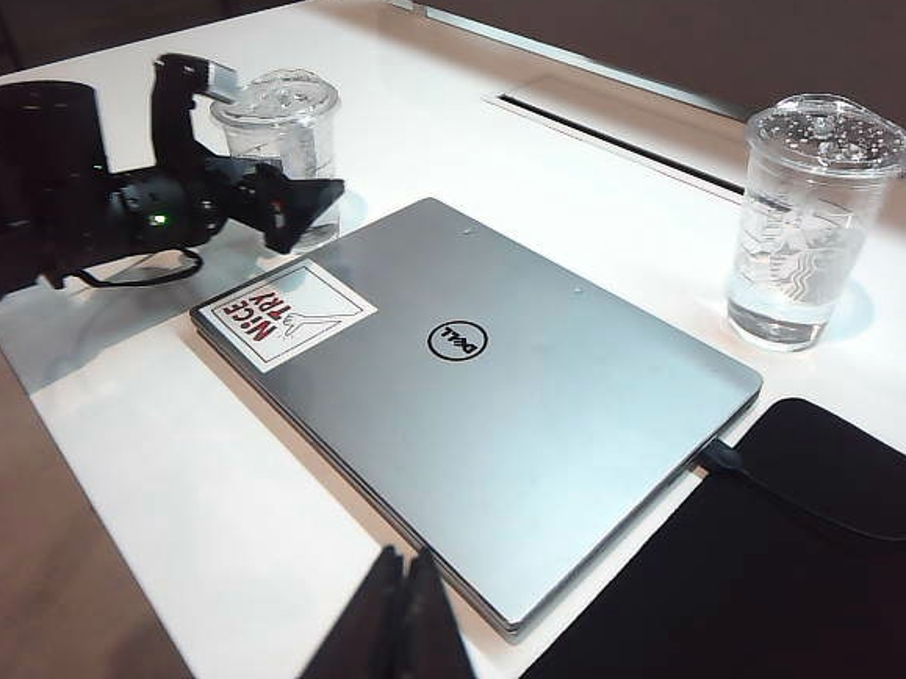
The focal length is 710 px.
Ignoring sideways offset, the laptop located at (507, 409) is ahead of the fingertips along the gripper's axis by 0.268 meters.
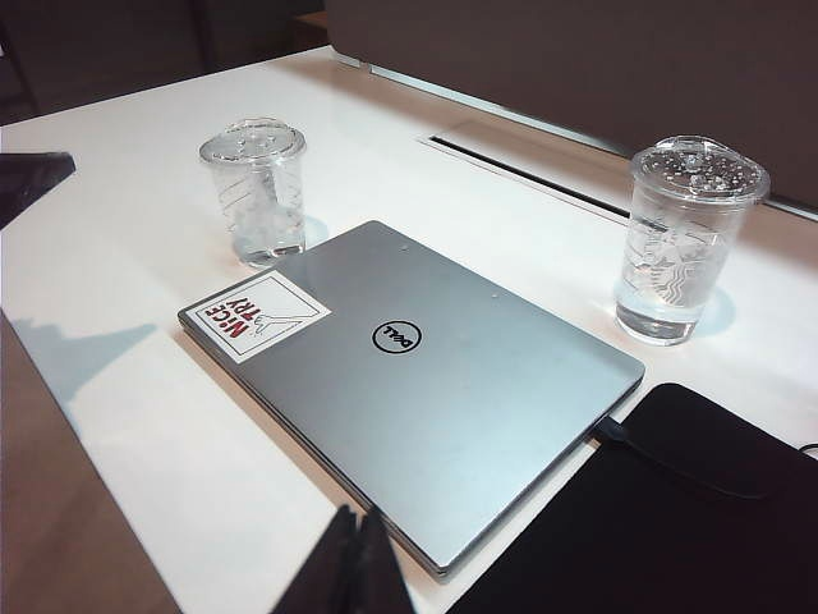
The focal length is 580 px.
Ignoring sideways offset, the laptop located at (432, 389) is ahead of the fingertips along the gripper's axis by 0.271 meters.
